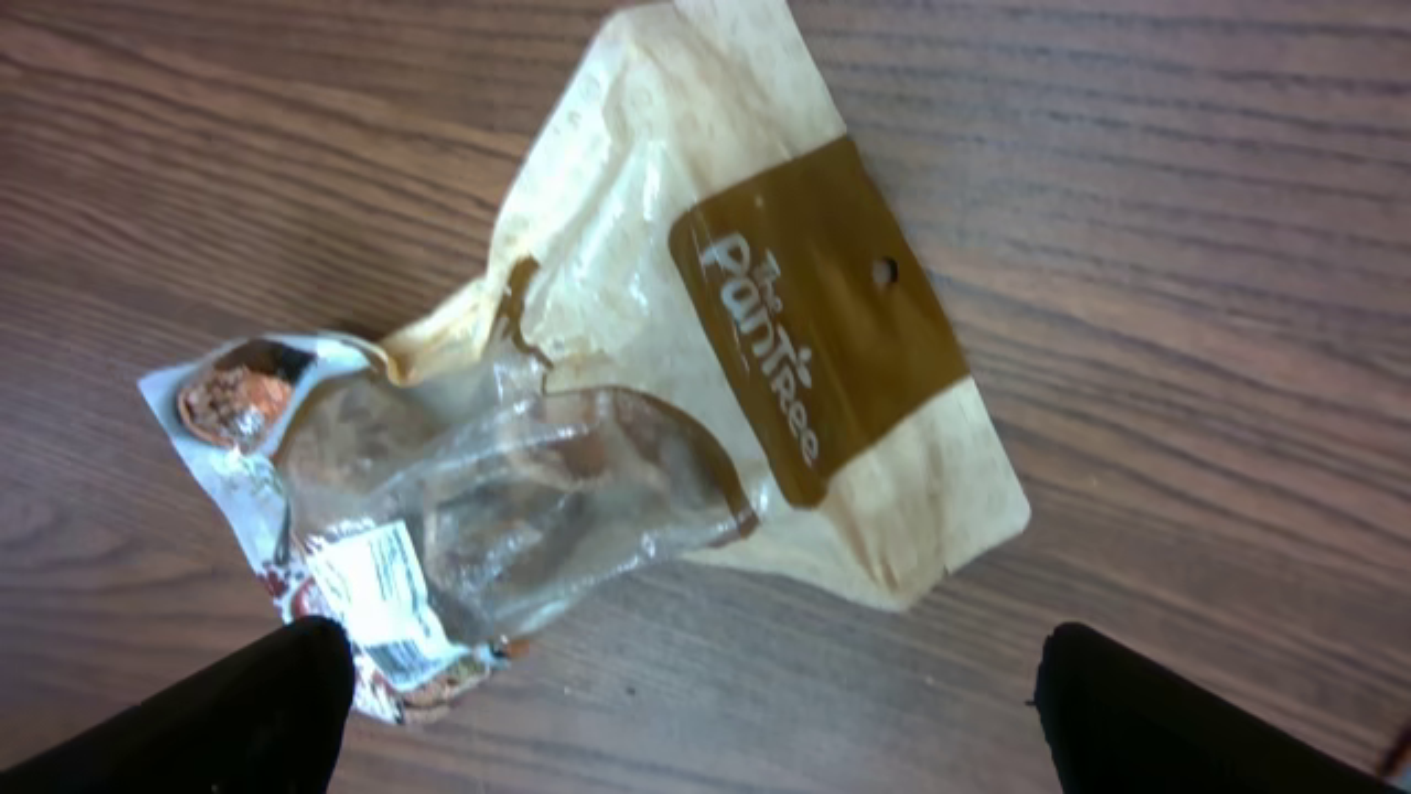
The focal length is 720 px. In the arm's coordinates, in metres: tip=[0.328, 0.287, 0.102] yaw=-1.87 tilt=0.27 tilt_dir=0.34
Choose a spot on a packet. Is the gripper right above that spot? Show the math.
Packet: pixel (684, 393)
Going straight down, the gripper lands at: (749, 493)
Offset right in the image ≈ -0.016 m
Offset up in the image ≈ 0.021 m
Image right, in the arm's axes = (cos(yaw), sin(yaw)) = (cos(-1.87), sin(-1.87)) = (-0.295, -0.956)
Image up, in the arm's axes = (-sin(yaw), cos(yaw)) = (0.956, -0.295)
Move = offset right * image right + offset up * image up = -0.016 * (-0.295, -0.956) + 0.021 * (0.956, -0.295) = (0.025, 0.009) m
Goal = tip + move = (0.328, 0.287) + (0.025, 0.009) = (0.353, 0.296) m
Distance to move = sqrt(0.025^2 + 0.009^2) = 0.027 m
Lined up (within 0.02 m)? 0.027 >= 0.02, so no
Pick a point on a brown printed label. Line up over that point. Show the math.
Brown printed label: pixel (821, 316)
Going straight down, the gripper lands at: (749, 493)
Offset right in the image ≈ 0.014 m
Offset up in the image ≈ 0.038 m
Image right, in the arm's axes = (cos(yaw), sin(yaw)) = (cos(-1.87), sin(-1.87)) = (-0.295, -0.956)
Image up, in the arm's axes = (-sin(yaw), cos(yaw)) = (0.956, -0.295)
Move = offset right * image right + offset up * image up = 0.014 * (-0.295, -0.956) + 0.038 * (0.956, -0.295) = (0.032, -0.025) m
Goal = tip + move = (0.328, 0.287) + (0.032, -0.025) = (0.360, 0.262) m
Distance to move = sqrt(0.032^2 + (-0.025)^2) = 0.041 m
Lined up before the move (within 0.02 m)? 0.041 >= 0.02, so no
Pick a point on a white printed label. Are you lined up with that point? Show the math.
White printed label: pixel (364, 565)
Going straight down, the gripper lands at: (749, 493)
Offset right in the image ≈ -0.106 m
Offset up in the image ≈ -0.033 m
Image right, in the arm's axes = (cos(yaw), sin(yaw)) = (cos(-1.87), sin(-1.87)) = (-0.295, -0.956)
Image up, in the arm's axes = (-sin(yaw), cos(yaw)) = (0.956, -0.295)
Move = offset right * image right + offset up * image up = -0.106 * (-0.295, -0.956) + (-0.033) * (0.956, -0.295) = (0.000, 0.111) m
Goal = tip + move = (0.328, 0.287) + (0.000, 0.111) = (0.328, 0.398) m
Distance to move = sqrt(0.000^2 + 0.111^2) = 0.111 m
Lined up (within 0.02 m)? 0.111 >= 0.02, so no
